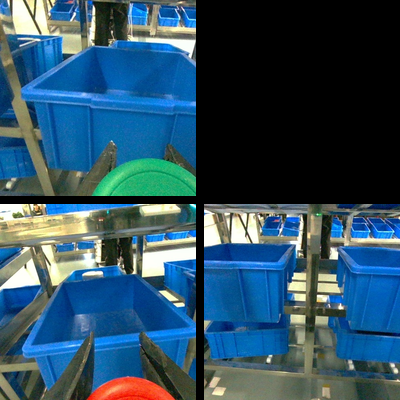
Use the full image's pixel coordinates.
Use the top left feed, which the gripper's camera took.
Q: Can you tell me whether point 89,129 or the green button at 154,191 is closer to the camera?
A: green button at 154,191
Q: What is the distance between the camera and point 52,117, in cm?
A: 32.7
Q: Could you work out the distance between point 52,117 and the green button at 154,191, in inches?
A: 11.1
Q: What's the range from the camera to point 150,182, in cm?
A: 6.3
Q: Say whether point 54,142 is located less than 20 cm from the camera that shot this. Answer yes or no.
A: no
